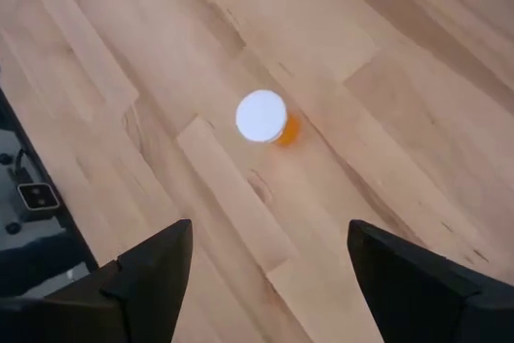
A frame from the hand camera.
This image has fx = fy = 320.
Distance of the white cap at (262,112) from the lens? roughly 27.0 cm
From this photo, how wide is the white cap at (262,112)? roughly 4.5 cm
